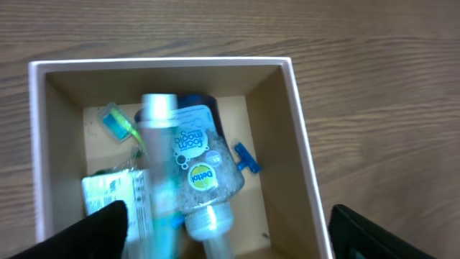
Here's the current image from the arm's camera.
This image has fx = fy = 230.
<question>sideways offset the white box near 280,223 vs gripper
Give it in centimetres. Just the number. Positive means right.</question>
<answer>+5.3</answer>
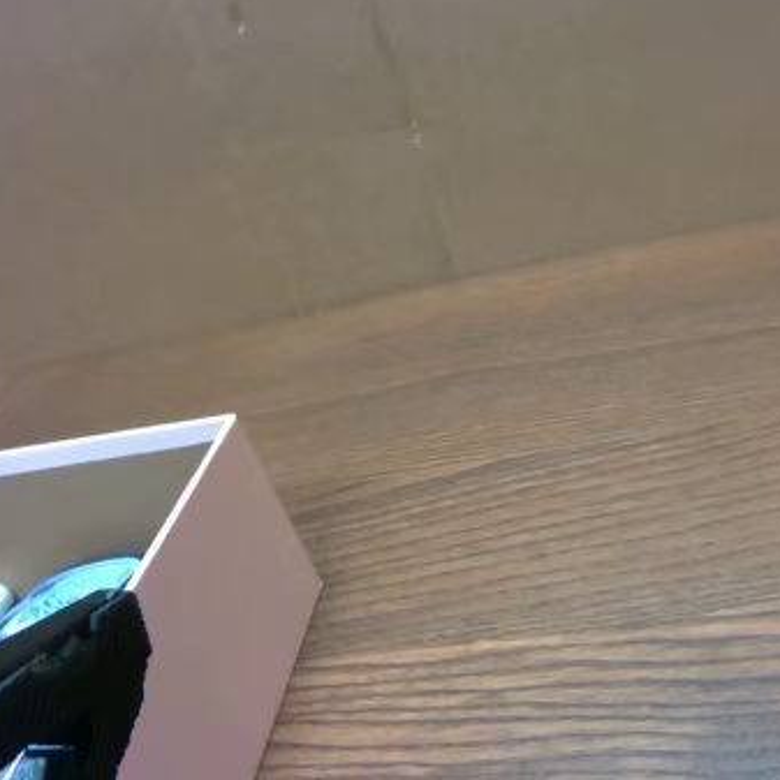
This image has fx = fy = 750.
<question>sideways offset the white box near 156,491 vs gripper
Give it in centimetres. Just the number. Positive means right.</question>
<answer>-15.4</answer>
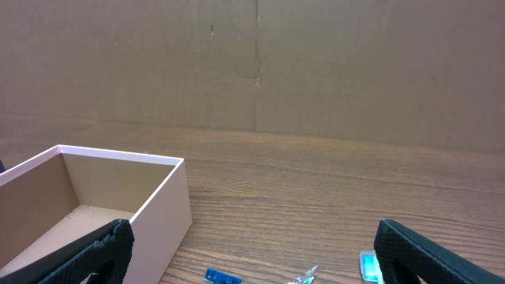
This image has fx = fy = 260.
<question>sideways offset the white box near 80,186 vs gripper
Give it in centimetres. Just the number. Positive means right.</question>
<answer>-25.3</answer>
